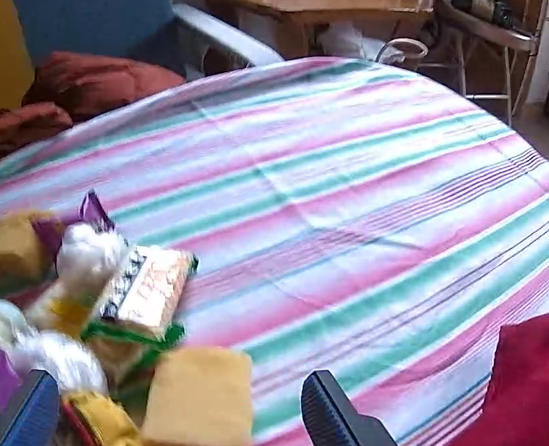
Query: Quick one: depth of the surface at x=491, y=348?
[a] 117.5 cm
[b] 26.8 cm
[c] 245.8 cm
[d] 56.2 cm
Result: [b]
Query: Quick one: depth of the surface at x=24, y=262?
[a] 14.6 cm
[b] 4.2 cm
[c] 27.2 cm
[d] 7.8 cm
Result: [c]
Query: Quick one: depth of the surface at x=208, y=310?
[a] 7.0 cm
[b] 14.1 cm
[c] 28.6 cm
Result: [c]
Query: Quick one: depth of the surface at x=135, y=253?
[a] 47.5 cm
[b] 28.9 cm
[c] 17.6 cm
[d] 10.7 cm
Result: [b]
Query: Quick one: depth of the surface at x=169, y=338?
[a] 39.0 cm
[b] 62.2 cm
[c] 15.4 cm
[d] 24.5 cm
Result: [d]
